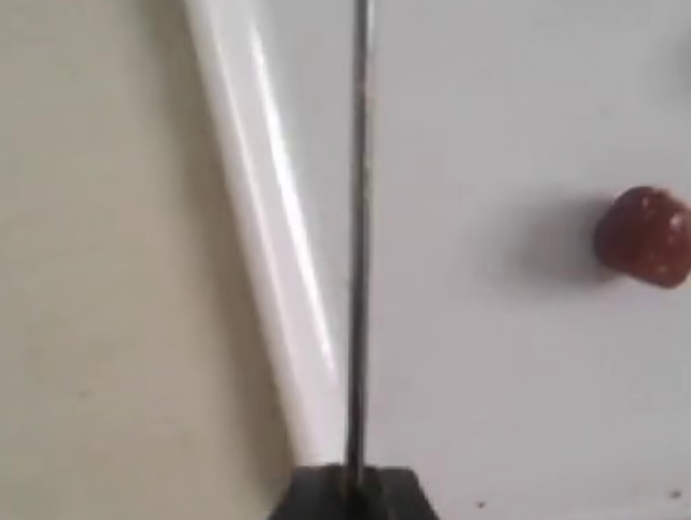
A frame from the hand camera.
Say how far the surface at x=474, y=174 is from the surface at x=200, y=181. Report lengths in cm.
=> 7.5cm
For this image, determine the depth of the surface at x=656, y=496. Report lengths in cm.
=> 25.7cm
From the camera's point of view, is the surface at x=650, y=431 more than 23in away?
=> No
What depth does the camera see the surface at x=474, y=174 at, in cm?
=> 24.9cm
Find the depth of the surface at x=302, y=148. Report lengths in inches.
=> 9.8in
